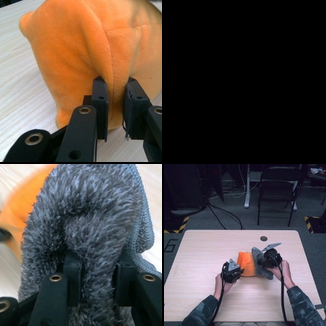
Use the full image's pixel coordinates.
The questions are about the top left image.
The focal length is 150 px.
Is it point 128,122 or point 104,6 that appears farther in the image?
point 104,6

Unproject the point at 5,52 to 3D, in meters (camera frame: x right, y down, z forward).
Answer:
(-0.122, -0.046, 0.256)

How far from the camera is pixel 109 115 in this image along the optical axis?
0.332ft

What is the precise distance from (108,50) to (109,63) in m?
0.018

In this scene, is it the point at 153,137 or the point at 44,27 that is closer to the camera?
the point at 153,137

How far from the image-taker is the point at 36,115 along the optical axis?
17.7 centimetres

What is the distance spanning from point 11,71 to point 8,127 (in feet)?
0.285

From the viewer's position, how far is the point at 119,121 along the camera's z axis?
0.107 metres

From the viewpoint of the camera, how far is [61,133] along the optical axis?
0.233ft

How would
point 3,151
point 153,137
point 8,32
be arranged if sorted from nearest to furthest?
point 153,137 < point 3,151 < point 8,32

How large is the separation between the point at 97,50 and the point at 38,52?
4.3 centimetres

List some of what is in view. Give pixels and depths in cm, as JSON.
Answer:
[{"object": "orange plush", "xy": [93, 43], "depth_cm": 10.2}]

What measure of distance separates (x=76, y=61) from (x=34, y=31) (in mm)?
39

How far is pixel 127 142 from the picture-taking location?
5.62 inches

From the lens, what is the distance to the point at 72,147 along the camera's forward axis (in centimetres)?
5.2

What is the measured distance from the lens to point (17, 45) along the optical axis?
0.868 feet

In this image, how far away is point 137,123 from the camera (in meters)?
0.077

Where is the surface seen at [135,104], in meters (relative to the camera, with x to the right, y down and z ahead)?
(0.029, 0.013, 0.074)
